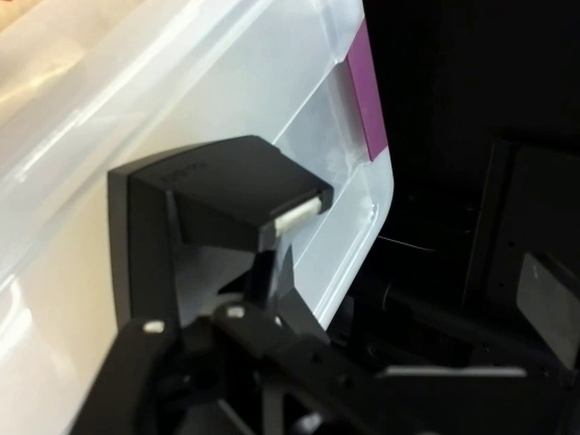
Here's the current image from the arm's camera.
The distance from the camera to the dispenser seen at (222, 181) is 149 mm.
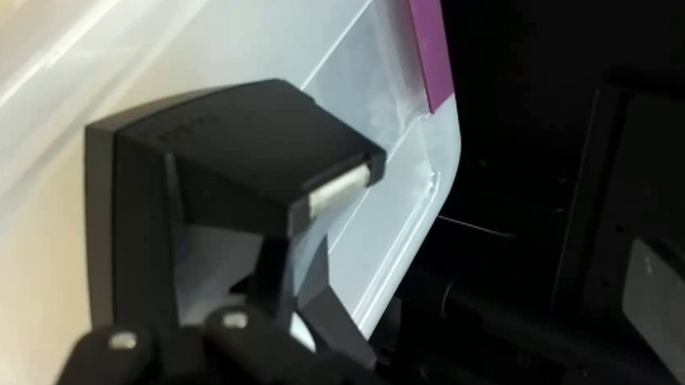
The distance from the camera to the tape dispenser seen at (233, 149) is 149 mm.
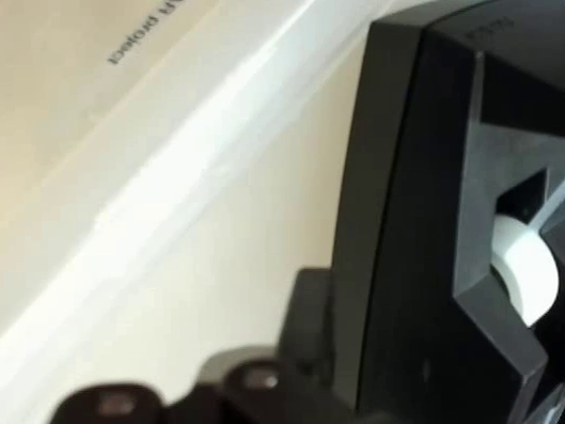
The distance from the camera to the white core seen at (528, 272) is 217 mm.
